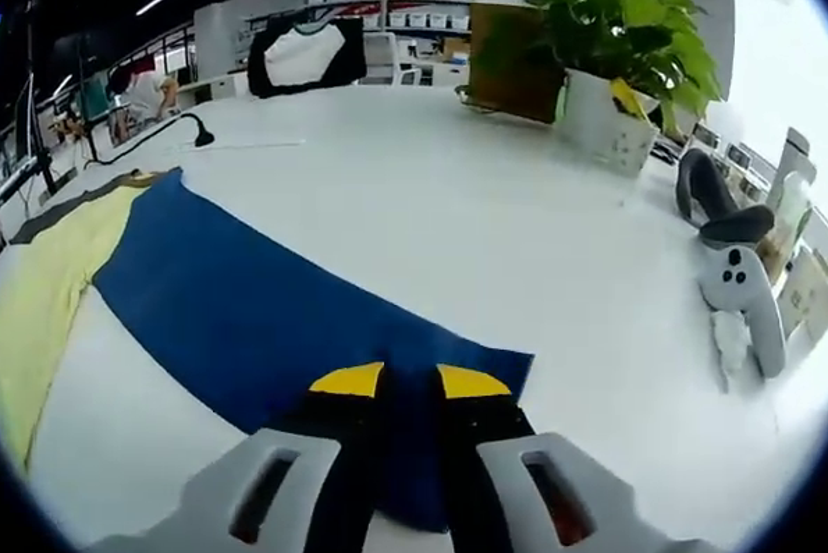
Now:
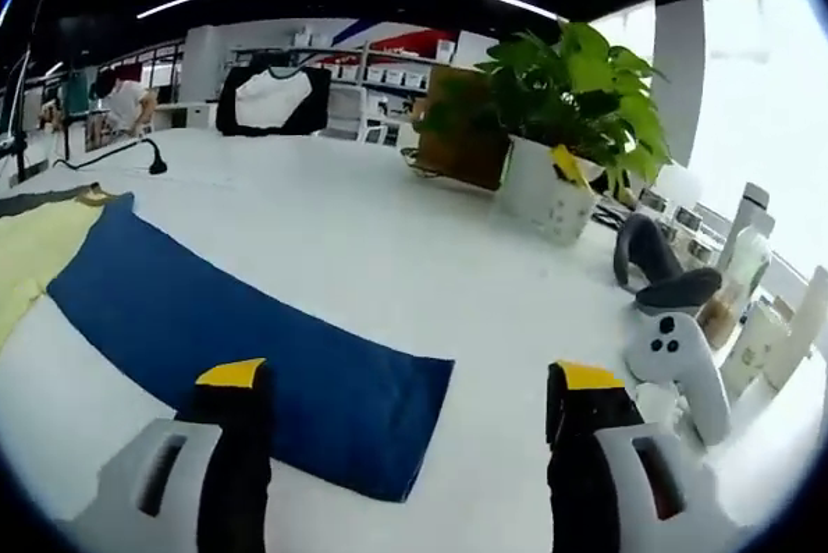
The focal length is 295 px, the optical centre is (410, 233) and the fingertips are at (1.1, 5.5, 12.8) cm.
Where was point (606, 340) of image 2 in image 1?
[682, 270]
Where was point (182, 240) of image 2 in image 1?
[234, 210]
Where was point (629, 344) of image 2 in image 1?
[701, 274]
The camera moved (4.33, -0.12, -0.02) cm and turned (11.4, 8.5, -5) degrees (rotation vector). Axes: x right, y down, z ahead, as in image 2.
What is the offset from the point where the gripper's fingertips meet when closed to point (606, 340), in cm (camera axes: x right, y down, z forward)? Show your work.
In image 1: (682, 270)
Lens distortion: too large to triangulate
Depth: about 19.7 cm
Right of the camera: about 16.6 cm
Down from the camera: about 9.1 cm
Offset = (right, down, depth) - fingertips = (16.6, 9.1, 19.7) - (1.1, 5.5, 12.8) = (15.5, 3.6, 6.9) cm
Is that point where the fingertips would close? no
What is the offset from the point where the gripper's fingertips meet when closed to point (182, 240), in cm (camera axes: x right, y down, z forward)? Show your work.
In image 1: (234, 210)
Lens distortion: too large to triangulate
Depth: about 21.9 cm
Right of the camera: about -21.7 cm
Down from the camera: about 0.7 cm
Offset = (right, down, depth) - fingertips = (-21.7, 0.7, 21.9) - (1.1, 5.5, 12.8) = (-22.8, -4.8, 9.1) cm
Is that point where the fingertips would close? no
